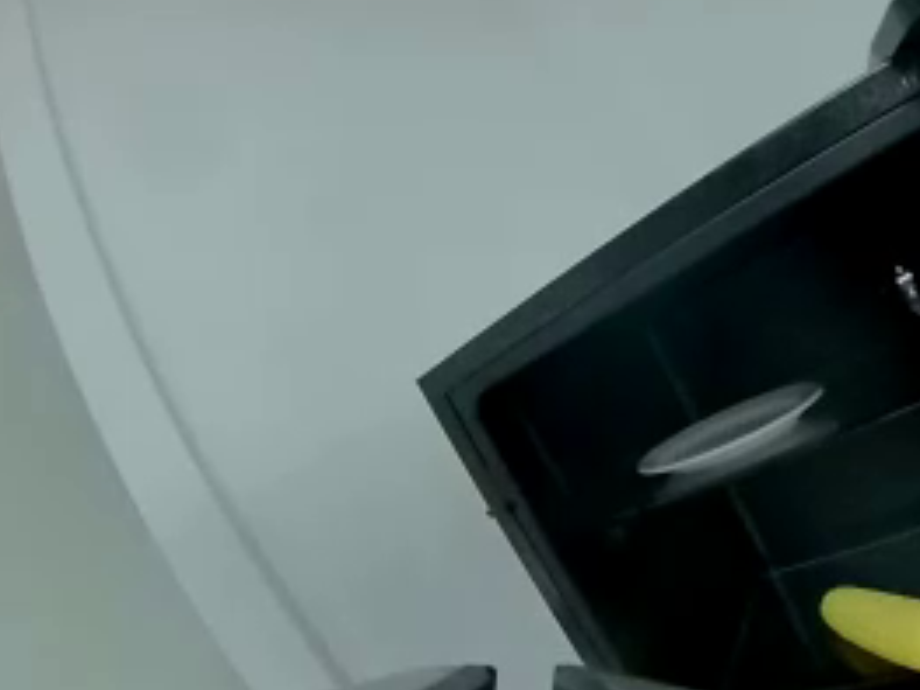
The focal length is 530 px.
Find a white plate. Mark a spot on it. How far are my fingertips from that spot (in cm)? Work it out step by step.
Where the fingertips would meet: pixel (505, 660), depth ≈ 10.7 cm
White plate: pixel (739, 429), depth ≈ 42.7 cm
Forward = object depth − fingertip depth = 42.7 − 10.7 = 32.0 cm
Right of the fingertips ≈ 17.6 cm
Down from the fingertips ≈ -3.8 cm
Distance = √(forward² + right² + down²) = √(32.0² + 17.6² + (-3.8)²) = 36.7 cm
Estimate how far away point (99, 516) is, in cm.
60.4
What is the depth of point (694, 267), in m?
0.27
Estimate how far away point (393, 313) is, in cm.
77.5
